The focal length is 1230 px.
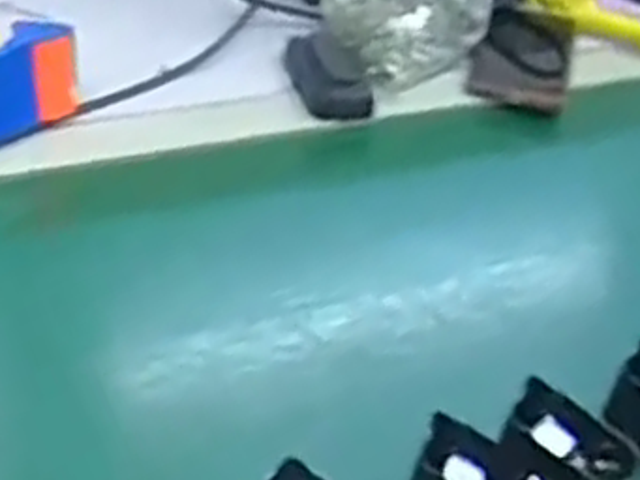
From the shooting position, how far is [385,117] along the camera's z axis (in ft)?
3.180

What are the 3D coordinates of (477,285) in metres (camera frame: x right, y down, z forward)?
(0.098, 0.029, 0.789)

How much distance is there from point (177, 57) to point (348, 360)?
0.378 m

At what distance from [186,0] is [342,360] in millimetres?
431

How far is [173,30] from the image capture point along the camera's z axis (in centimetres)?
100.0

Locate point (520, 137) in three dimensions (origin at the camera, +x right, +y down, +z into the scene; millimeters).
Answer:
(159, -81, 1003)

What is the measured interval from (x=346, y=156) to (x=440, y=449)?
445 mm

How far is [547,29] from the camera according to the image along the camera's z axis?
1102 millimetres

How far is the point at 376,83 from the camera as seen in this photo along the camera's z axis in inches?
38.04

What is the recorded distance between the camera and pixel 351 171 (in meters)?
1.011

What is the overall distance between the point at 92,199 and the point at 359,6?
0.897 feet

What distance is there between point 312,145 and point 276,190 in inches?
2.10

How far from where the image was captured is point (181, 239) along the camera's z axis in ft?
3.467

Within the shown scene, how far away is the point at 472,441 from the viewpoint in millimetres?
615

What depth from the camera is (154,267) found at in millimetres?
1068

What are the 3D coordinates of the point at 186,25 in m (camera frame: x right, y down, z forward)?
(-0.110, -0.177, 1.009)

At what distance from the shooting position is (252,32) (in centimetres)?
101.3
